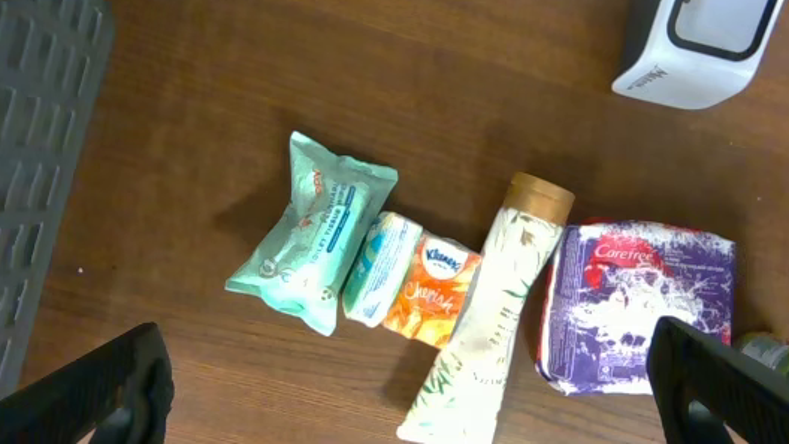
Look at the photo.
Input: What is the distance that the fingertips are from the purple pack?
Output: 289mm
Input: Estimate how far the orange packet sits to the left or right of the gripper tips.
Output: Right 10mm
Input: Looking at this photo, what's the depth of the orange packet?
Output: 347mm
